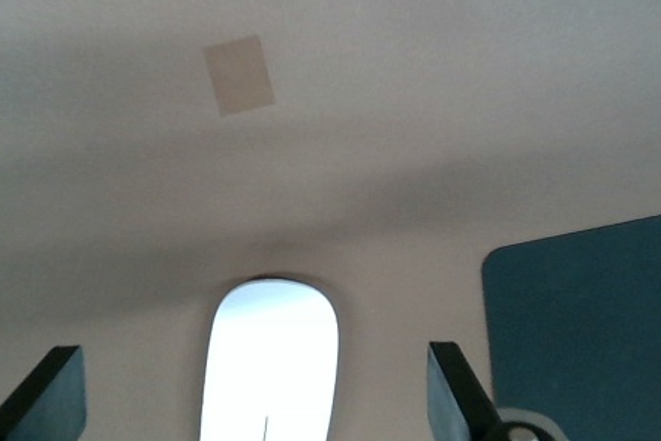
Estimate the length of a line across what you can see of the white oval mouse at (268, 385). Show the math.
True size ≈ 5.9 cm
Endpoints: (206, 380), (333, 391)
Apparent size = sqrt((333 - 206)^2 + (391 - 380)^2) = 127 px
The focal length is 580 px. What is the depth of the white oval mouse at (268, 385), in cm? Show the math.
Distance = focal length * true size / apparent size = 580 * 5.9 / 127 = 26.9 cm
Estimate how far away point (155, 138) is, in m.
0.25
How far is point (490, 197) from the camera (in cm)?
27.2
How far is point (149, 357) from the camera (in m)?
0.28
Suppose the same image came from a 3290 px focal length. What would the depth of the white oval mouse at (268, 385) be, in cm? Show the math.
Distance = focal length * true size / apparent size = 3290 * 5.9 / 127 = 152.8 cm
